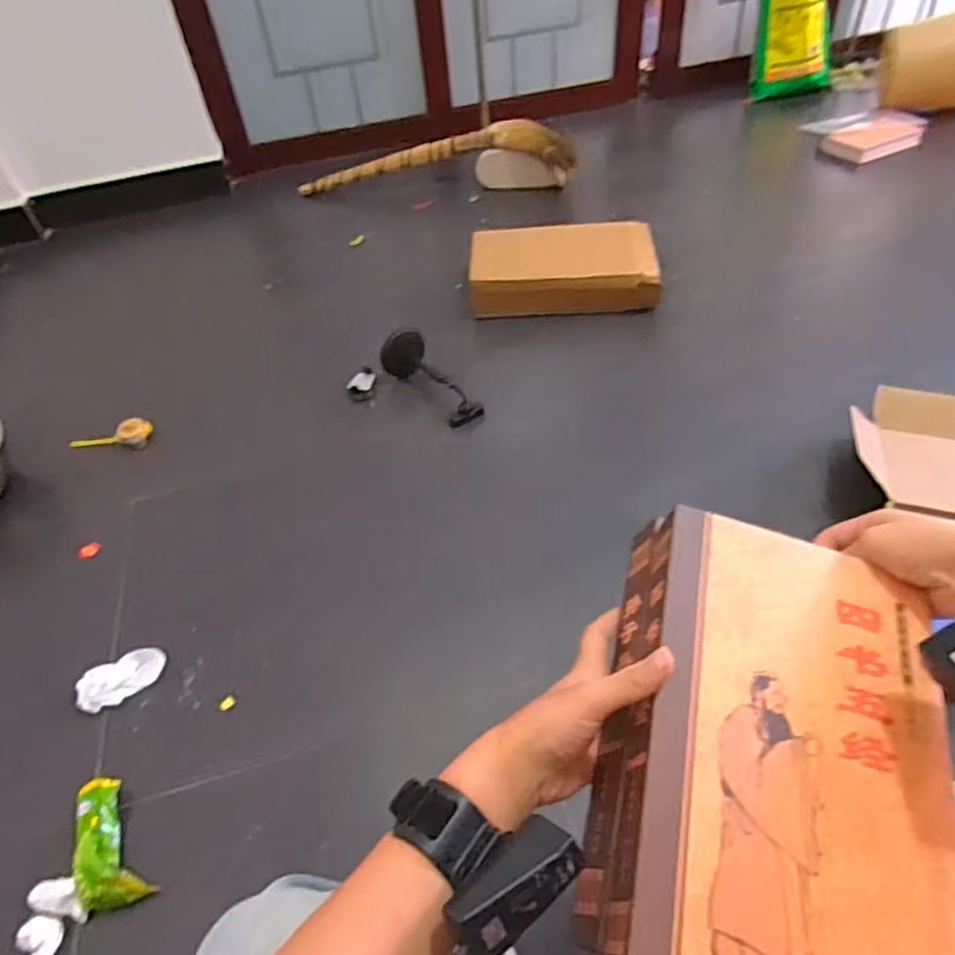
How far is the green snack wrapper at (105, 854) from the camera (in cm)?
83.0
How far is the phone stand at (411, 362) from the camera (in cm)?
138.0
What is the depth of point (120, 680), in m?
0.973
